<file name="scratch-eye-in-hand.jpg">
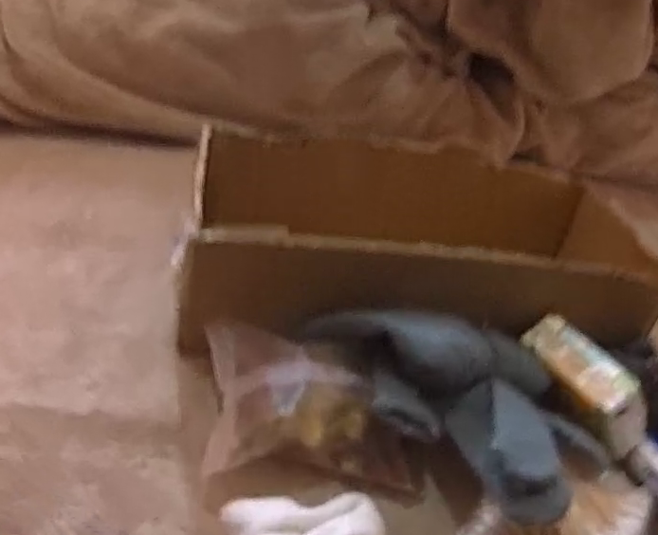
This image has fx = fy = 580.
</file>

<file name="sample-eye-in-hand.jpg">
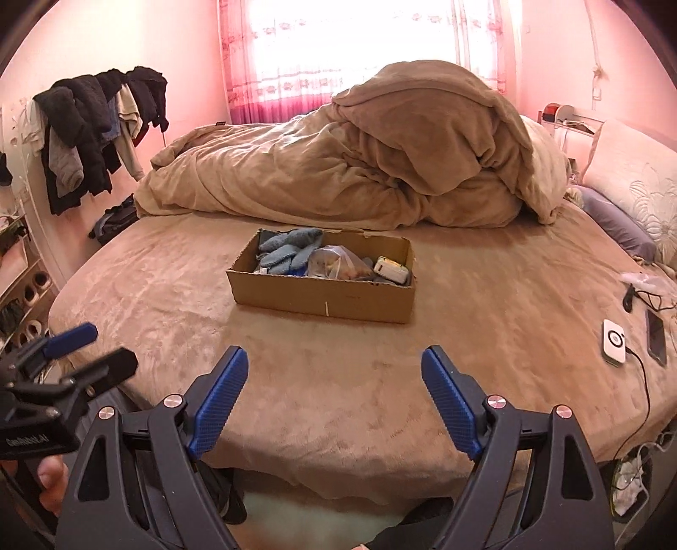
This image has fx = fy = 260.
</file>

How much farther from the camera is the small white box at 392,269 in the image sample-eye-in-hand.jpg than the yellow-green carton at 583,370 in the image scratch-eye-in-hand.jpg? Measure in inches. 4.5 inches.
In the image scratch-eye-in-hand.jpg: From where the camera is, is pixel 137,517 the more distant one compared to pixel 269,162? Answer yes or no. No.
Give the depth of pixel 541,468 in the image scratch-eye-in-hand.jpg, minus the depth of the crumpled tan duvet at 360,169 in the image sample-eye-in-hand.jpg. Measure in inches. -13.5 inches.
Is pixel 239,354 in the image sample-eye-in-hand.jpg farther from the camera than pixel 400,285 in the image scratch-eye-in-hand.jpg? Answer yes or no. No.
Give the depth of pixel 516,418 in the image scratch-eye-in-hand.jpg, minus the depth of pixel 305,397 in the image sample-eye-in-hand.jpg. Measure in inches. -2.5 inches.
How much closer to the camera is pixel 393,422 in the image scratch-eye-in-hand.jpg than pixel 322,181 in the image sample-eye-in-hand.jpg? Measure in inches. 12.5 inches.
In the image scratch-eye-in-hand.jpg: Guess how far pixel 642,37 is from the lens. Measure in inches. ~17.6 inches.
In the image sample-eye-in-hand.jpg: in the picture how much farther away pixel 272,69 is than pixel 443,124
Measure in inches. ~70.4 inches.
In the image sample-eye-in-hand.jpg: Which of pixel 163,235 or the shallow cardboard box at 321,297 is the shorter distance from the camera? The shallow cardboard box at 321,297.
